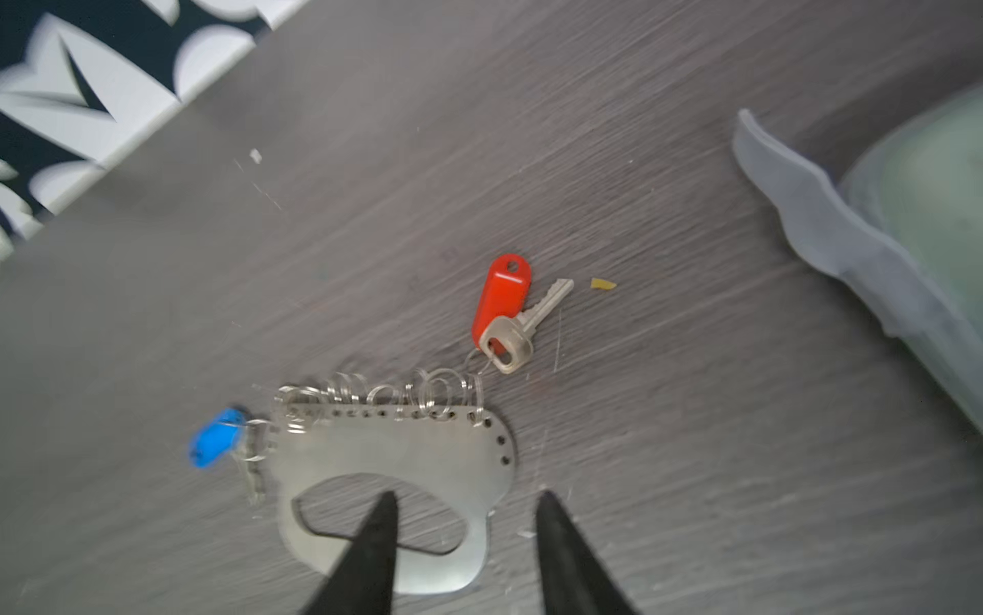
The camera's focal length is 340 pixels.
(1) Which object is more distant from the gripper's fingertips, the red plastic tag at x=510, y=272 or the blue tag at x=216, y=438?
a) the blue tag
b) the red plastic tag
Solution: a) the blue tag
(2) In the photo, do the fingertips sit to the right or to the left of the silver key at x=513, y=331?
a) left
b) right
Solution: a) left
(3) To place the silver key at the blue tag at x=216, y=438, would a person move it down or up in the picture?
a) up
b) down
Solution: b) down
